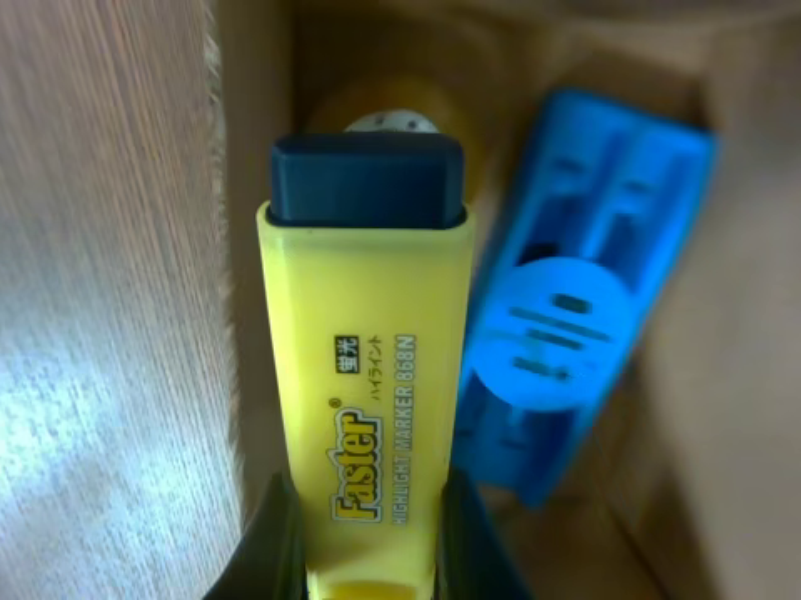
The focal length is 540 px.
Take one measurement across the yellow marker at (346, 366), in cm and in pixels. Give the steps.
True span: about 2.4 cm
Edges: (277, 366), (458, 366)
Span in pixels = 458 - 277 = 181 px
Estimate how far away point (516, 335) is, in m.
0.174
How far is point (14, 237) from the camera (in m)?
0.186
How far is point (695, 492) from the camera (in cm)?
17.5
